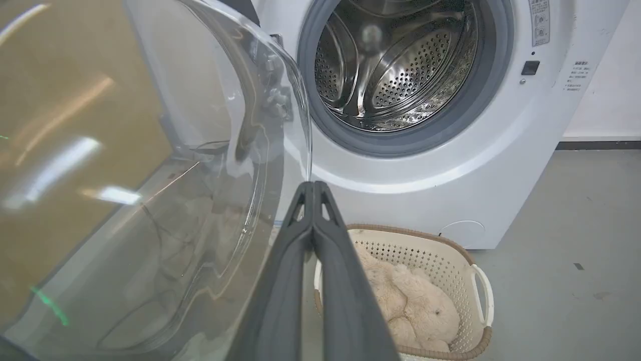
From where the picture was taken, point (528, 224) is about 72.5 cm away.
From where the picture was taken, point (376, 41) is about 70.9 cm away.
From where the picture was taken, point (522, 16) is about 33.7 cm away.
